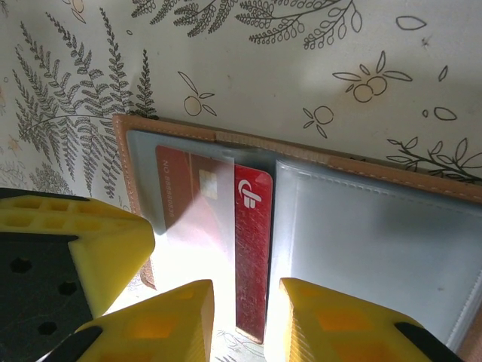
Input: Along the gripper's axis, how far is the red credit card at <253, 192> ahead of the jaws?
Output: 2.4 centimetres
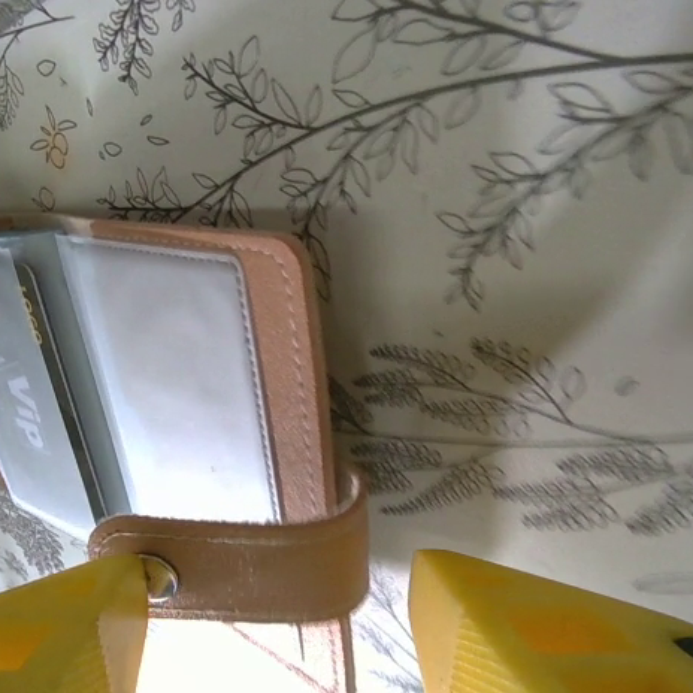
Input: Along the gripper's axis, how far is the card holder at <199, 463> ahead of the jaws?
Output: 3.8 centimetres
